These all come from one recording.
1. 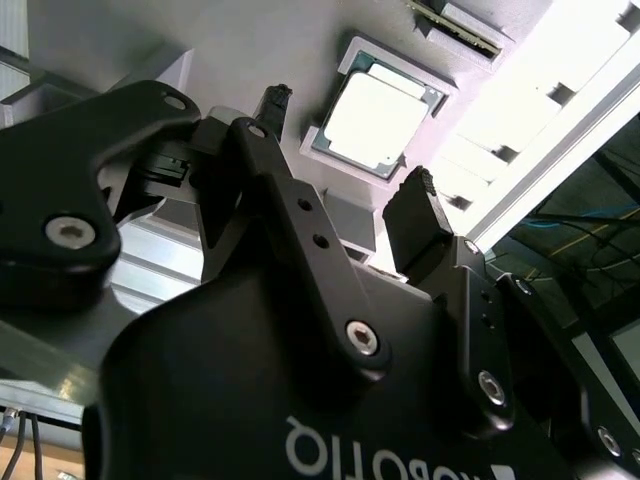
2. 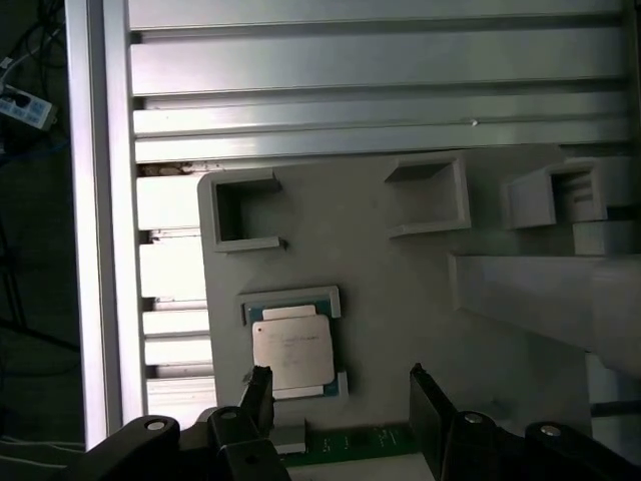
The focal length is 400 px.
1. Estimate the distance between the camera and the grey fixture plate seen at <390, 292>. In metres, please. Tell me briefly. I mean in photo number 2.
Maybe 0.229 m.
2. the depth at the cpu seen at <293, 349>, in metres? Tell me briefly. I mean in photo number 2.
Roughly 0.214 m.
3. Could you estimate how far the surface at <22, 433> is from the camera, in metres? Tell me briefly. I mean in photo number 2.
It's about 1.062 m away.
